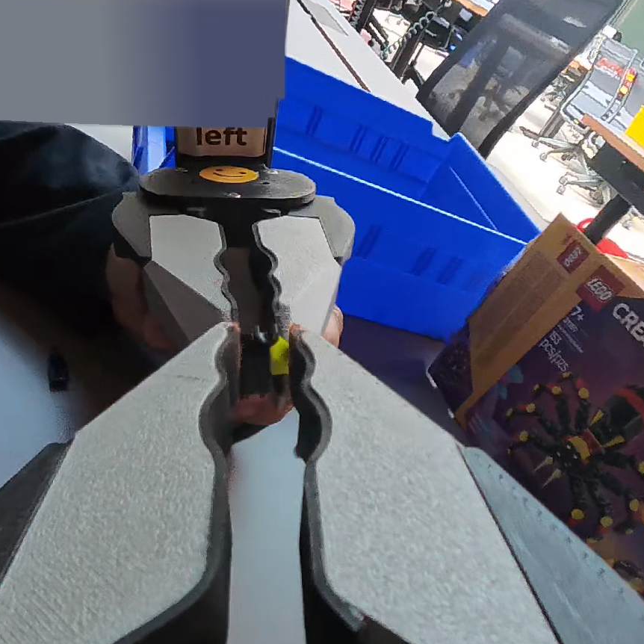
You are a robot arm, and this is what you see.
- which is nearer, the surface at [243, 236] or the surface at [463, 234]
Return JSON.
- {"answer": "surface at [243, 236]"}
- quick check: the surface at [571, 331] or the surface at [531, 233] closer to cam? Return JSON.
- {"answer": "surface at [571, 331]"}
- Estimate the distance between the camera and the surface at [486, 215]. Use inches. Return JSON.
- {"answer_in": 21.2}
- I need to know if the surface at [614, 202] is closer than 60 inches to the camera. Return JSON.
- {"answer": false}
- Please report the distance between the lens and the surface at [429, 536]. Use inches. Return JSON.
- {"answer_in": 3.1}
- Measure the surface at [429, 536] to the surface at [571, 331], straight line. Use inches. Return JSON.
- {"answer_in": 12.3}
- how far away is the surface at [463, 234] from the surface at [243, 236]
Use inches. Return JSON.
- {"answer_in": 8.6}
